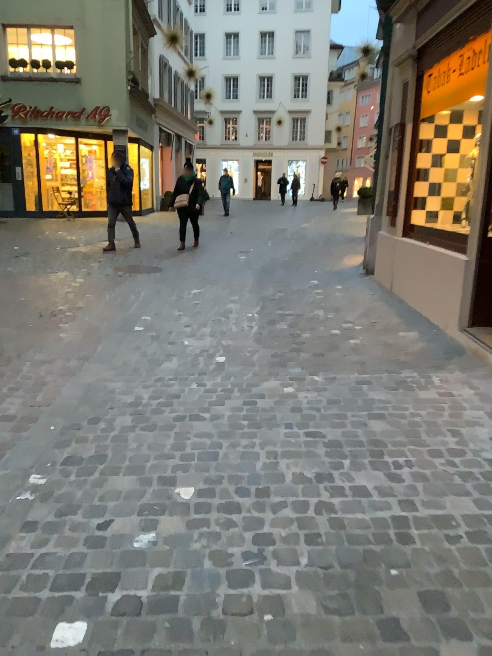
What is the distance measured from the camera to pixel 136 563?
6.10ft

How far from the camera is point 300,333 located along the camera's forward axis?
451 centimetres

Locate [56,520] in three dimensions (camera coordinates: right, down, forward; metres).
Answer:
(-0.73, 0.77, 2.10)

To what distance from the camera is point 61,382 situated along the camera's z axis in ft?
11.3

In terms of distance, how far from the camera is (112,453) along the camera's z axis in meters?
2.59

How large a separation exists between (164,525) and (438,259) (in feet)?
11.4

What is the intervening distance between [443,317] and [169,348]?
2.28m

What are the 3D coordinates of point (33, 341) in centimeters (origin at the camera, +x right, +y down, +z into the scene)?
(-164, 15, 421)

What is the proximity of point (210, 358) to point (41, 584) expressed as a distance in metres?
2.25

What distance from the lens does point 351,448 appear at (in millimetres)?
2615

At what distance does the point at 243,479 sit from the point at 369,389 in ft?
4.12

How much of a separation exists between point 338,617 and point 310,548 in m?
0.31

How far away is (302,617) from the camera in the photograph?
5.36 ft

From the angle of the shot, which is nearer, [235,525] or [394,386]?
[235,525]

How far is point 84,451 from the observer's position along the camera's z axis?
8.59ft

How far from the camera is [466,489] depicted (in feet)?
7.43

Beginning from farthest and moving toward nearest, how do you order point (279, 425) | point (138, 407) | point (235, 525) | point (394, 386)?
point (394, 386), point (138, 407), point (279, 425), point (235, 525)

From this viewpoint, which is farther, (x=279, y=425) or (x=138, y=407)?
(x=138, y=407)

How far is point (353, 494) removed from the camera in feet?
7.35

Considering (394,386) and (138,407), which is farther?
(394,386)

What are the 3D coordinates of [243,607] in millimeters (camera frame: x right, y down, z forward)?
(-5, 881, 1675)

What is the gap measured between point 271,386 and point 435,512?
1440mm

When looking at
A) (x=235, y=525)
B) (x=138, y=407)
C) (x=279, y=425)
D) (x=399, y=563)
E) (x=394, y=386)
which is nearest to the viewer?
(x=399, y=563)
